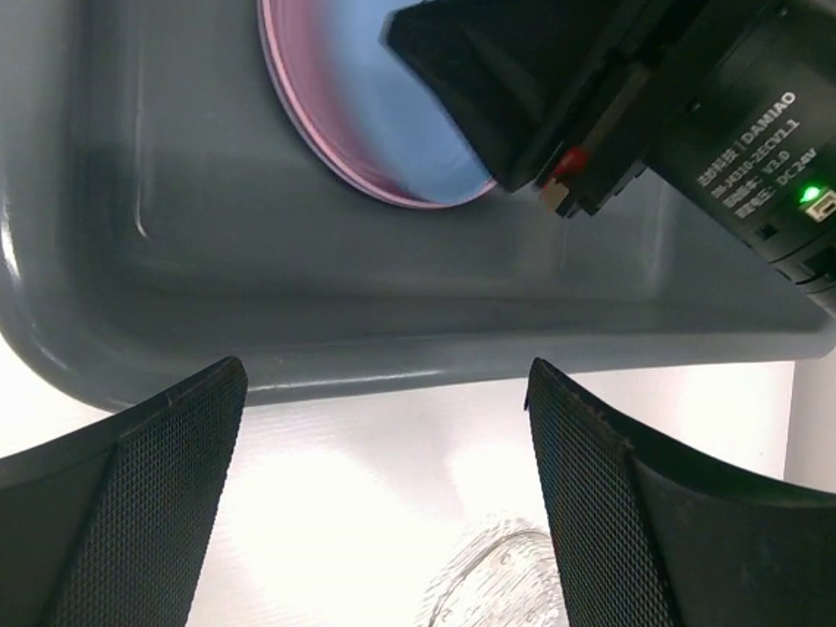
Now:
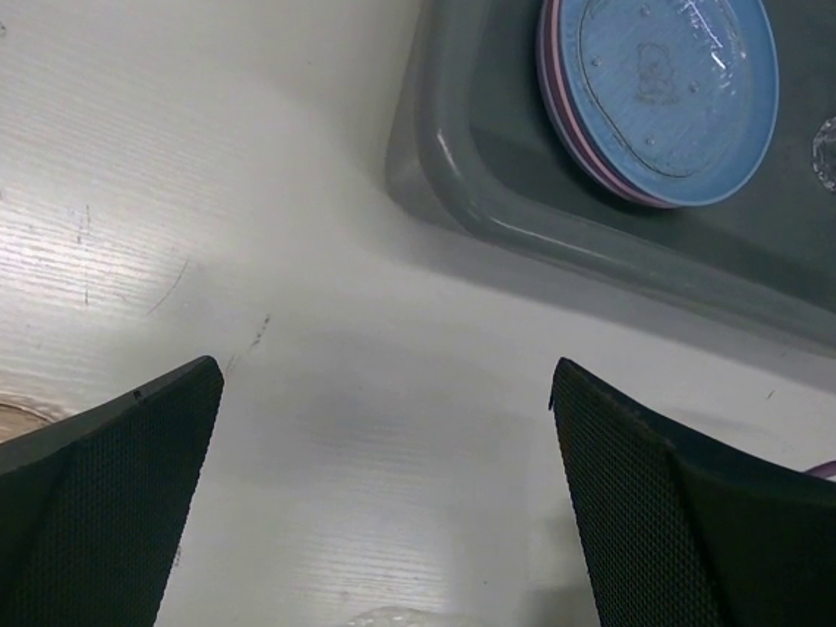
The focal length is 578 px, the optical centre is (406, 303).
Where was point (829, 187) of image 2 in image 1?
hidden
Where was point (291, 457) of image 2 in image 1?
hidden
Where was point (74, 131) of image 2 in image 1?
out of view
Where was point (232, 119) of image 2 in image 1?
out of view
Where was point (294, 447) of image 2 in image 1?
hidden
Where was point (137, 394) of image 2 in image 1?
on the gripper
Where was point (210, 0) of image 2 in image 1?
out of view
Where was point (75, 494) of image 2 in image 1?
on the gripper
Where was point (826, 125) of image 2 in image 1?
hidden
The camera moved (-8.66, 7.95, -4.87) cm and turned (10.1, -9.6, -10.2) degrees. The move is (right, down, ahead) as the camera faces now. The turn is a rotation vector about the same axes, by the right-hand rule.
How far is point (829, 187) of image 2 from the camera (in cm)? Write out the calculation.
Match in image 1: hidden, so can't triangulate
Depth by eye ≈ 50.2 cm
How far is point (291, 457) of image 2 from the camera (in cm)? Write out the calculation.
Match in image 1: hidden, so can't triangulate
Depth by eye ≈ 33.5 cm
